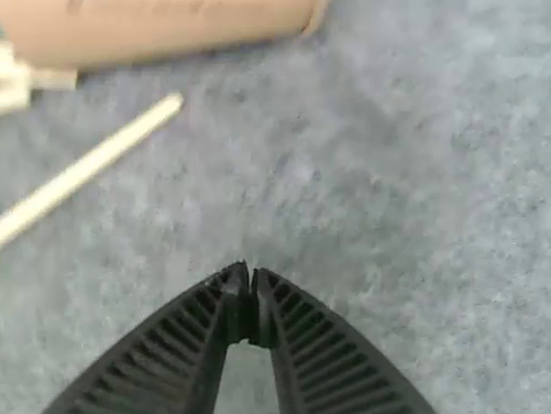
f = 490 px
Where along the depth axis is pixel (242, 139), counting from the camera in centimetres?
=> About 17.5 centimetres.
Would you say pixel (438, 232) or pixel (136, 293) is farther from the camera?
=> Pixel (438, 232).
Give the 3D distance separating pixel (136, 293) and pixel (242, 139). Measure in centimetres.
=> About 6.3 centimetres.
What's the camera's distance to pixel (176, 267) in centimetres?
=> About 16.0 centimetres.
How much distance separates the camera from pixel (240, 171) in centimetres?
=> About 17.2 centimetres.
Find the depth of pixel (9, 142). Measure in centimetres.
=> About 15.9 centimetres.
